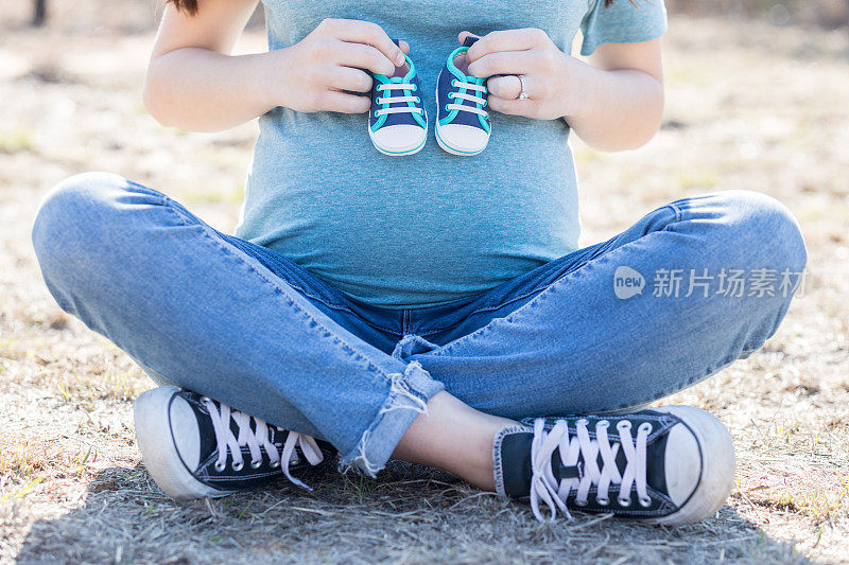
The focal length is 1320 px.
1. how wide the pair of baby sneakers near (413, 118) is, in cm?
It measures about 11.8 cm.
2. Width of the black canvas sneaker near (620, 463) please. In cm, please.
Around 9.3 cm across.
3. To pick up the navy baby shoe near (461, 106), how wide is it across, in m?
Looks like 0.049 m.
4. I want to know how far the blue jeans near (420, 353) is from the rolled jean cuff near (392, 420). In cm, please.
Roughly 13.6 cm in a straight line.
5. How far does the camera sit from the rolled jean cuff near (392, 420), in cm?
The rolled jean cuff near (392, 420) sits about 120.7 cm away.
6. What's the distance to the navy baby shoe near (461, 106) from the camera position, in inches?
That's 51.9 in.
